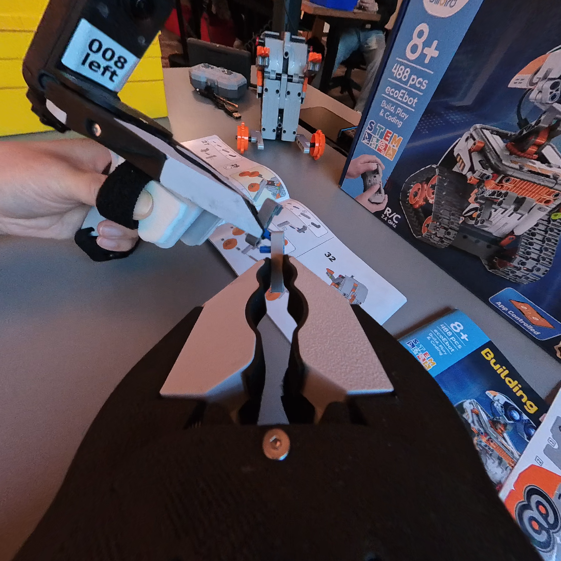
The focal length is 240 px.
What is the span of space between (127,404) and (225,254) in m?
0.18

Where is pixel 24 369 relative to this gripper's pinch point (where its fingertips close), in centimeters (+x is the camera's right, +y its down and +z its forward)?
(-16.8, 7.2, 0.3)

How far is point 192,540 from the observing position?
38 millimetres

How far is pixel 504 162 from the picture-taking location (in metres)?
0.19

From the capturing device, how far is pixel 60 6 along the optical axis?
134 millimetres

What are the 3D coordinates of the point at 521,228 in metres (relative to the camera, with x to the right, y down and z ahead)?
(0.200, -0.043, 0.195)

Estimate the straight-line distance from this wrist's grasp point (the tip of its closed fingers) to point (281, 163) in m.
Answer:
0.26

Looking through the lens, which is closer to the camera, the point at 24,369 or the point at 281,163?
the point at 24,369

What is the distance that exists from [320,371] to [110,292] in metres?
0.20

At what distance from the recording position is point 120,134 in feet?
0.40

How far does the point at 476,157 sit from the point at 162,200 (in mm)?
252

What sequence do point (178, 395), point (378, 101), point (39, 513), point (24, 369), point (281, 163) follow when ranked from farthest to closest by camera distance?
point (281, 163) → point (378, 101) → point (24, 369) → point (39, 513) → point (178, 395)

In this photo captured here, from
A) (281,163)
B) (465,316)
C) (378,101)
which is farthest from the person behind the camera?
(281,163)

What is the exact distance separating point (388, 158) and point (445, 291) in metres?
0.16

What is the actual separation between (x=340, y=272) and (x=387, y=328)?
0.226 ft

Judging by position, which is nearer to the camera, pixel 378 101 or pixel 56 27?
pixel 56 27

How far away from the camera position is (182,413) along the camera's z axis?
0.196ft

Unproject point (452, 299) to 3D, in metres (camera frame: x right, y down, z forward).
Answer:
(0.177, 0.019, 0.243)

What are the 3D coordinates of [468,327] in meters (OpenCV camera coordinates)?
(0.173, 0.043, 0.217)

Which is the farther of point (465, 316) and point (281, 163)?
point (281, 163)

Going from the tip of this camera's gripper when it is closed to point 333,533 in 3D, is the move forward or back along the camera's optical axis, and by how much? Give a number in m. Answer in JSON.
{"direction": "back", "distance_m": 0.114}

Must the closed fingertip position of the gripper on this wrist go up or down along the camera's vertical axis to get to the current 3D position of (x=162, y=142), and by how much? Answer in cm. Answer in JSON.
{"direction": "up", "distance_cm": 7.2}

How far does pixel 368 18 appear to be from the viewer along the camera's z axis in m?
1.79

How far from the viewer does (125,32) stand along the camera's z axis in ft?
0.50

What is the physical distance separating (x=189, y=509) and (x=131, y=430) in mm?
25

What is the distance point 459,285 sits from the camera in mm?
255

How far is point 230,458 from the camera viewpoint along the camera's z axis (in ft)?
0.16
